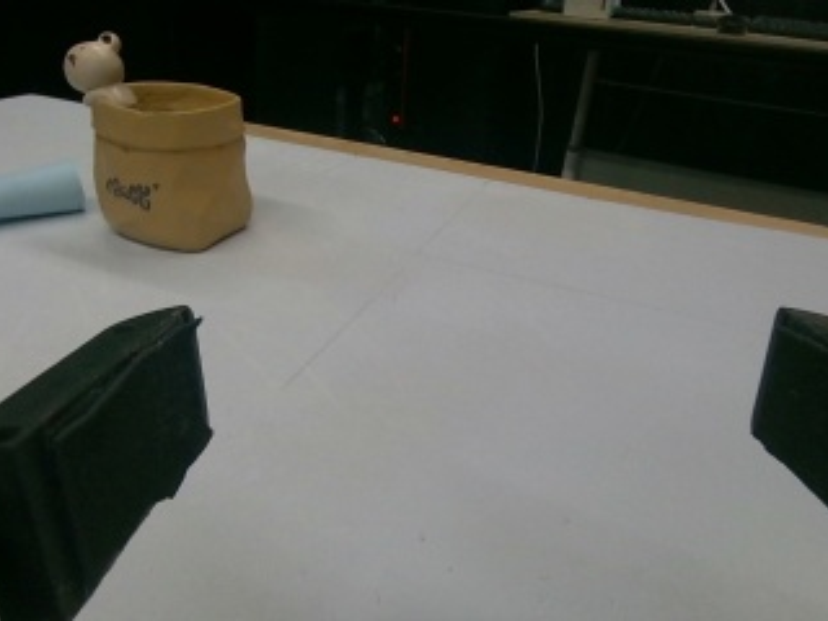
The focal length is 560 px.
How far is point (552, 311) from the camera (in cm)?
28.4
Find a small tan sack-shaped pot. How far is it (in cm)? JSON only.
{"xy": [174, 200], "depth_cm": 29.6}
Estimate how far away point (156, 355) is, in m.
0.08
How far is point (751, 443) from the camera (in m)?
0.21
